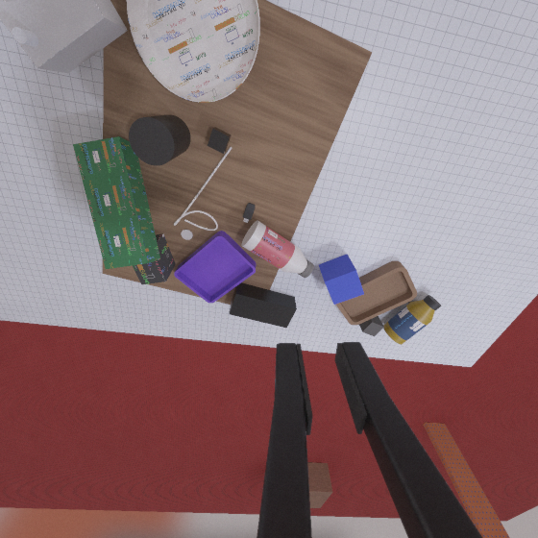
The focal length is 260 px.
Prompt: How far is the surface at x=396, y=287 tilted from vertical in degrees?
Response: 90

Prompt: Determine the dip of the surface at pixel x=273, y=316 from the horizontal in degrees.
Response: 0

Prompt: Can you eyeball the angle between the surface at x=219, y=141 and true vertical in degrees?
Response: 90

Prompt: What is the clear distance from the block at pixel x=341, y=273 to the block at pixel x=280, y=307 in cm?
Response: 6.8

